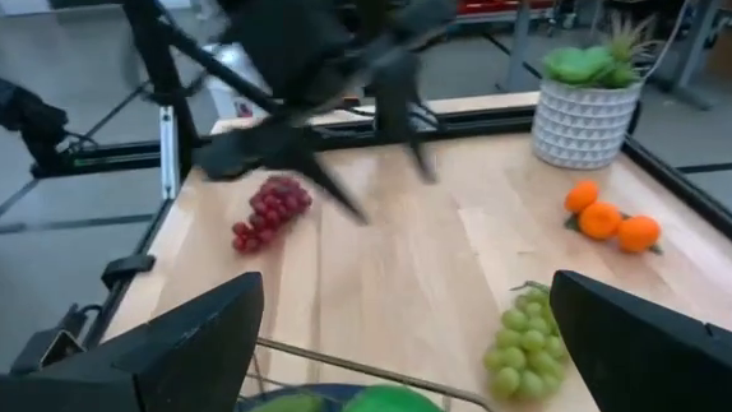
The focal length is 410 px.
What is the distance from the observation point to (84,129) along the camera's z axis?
9.273 ft

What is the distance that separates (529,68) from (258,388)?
11.655ft

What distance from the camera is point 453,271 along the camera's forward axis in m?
0.475

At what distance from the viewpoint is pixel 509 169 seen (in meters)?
0.648

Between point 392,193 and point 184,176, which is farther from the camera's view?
point 184,176

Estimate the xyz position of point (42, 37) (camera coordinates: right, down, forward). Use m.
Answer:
(-3.807, -1.981, 4.864)

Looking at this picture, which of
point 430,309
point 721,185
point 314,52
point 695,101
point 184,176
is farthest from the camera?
point 695,101

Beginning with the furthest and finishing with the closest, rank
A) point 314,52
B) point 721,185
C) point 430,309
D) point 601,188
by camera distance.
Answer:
point 721,185 → point 601,188 → point 430,309 → point 314,52

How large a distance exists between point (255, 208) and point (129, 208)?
194.6cm

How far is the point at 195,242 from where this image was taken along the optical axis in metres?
0.548

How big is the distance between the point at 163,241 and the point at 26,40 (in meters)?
5.943

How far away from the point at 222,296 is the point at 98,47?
544.9 centimetres

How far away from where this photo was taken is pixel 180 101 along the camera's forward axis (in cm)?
67.1

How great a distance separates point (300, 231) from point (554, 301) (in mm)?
468

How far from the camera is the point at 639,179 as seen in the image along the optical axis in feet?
1.969

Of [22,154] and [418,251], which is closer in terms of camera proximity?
[418,251]

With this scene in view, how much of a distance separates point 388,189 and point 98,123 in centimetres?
303.1

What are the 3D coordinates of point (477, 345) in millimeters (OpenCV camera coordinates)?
(108, 134, 393)

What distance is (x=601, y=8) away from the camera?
293.6cm

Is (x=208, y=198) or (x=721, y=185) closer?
(x=208, y=198)

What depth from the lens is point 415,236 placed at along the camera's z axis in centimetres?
53.0

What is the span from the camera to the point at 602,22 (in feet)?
9.908

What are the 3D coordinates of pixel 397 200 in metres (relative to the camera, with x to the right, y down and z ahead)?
(0.045, -0.007, 0.597)
